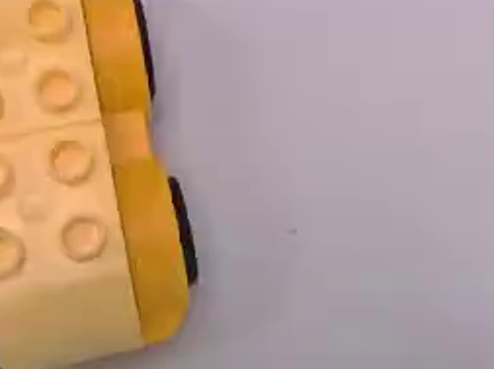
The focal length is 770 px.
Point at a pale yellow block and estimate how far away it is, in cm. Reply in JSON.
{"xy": [36, 217], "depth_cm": 15.4}
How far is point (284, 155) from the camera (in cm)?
21.1
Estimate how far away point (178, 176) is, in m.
0.202
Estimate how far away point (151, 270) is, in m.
0.163
